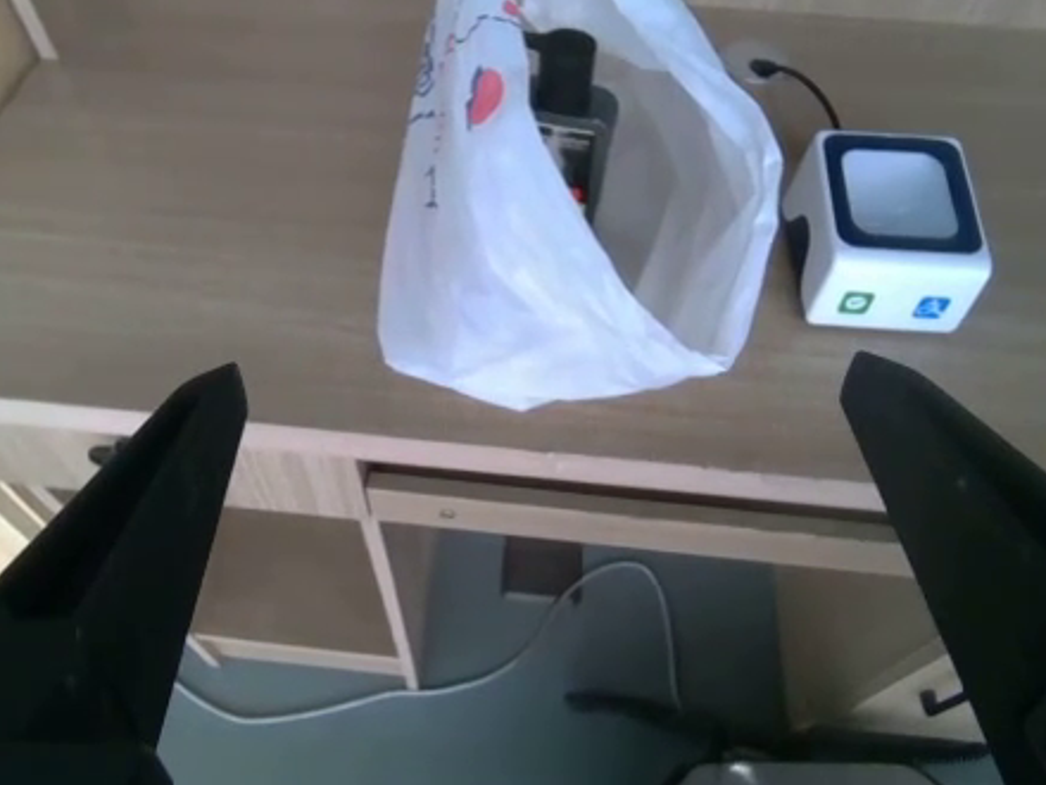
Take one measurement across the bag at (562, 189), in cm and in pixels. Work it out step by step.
Actual size ≈ 20.6 cm
Edge pixels: (401, 168), (776, 218)
Apparent size = √((776 - 401)² + (218 - 168)²) = 378 px
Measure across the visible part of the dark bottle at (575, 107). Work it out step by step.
Actual size ≈ 8.9 cm
Edge pixels: (550, 32), (601, 183)
Apparent size = √((601 - 550)² + (183 - 32)²) = 159 px
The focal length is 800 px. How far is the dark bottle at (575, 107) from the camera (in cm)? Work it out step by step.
Distance from the camera = focal length · actual size / apparent size = 800 · 8.9 / 159 = 44.8 cm
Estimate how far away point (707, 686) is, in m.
1.022
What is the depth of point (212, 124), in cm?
58.3
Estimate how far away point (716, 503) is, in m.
0.508
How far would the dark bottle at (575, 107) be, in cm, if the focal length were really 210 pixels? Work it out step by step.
Distance from the camera = focal length · actual size / apparent size = 210 · 8.9 / 159 = 11.8 cm
